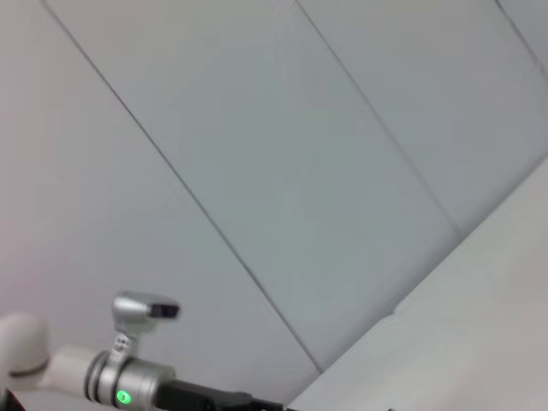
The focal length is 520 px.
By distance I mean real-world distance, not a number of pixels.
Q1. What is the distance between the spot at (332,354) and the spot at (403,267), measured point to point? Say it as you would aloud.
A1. twenty-two centimetres

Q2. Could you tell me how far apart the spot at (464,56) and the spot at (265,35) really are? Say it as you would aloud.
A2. forty-three centimetres

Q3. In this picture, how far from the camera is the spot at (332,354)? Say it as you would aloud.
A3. ninety-three centimetres

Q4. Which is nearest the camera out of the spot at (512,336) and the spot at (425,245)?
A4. the spot at (512,336)

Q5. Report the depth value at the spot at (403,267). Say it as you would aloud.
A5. one hundred centimetres

